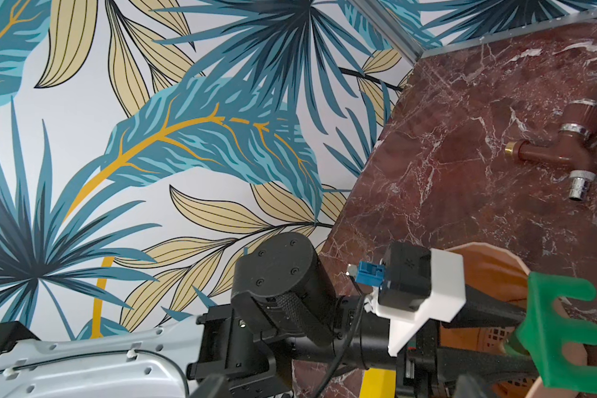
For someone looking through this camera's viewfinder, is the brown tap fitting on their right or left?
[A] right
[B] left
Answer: [A] right
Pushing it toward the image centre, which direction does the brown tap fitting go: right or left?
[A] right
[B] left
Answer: [B] left
